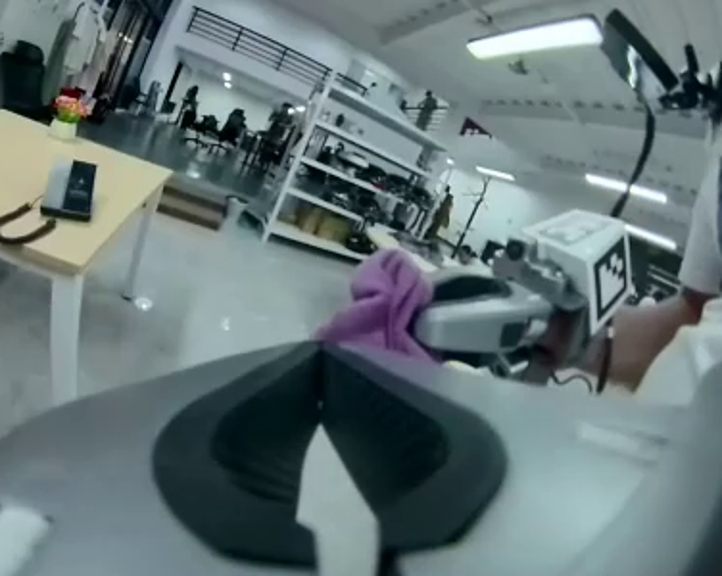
How far is the spot at pixel (569,133) from where the picture was taken, in m? -> 3.07 m
what is distance of the spot at pixel (315,164) to the camera
[m] -> 2.64 m
If you measured from the camera, would the spot at pixel (333,154) or the spot at pixel (511,300) be closer? -> the spot at pixel (511,300)
how far away is the spot at pixel (48,91) from the camera in this shot
[m] -> 1.47 m
Estimate how far the spot at pixel (333,154) lies from the spot at pixel (559,43) in the physical scene. [m] -> 2.28 m
Distance of the spot at pixel (48,91) relative to the spot at pixel (315,164), in m? -> 3.09 m
From the camera, how far is the spot at pixel (121,260), in m? -> 1.44 m
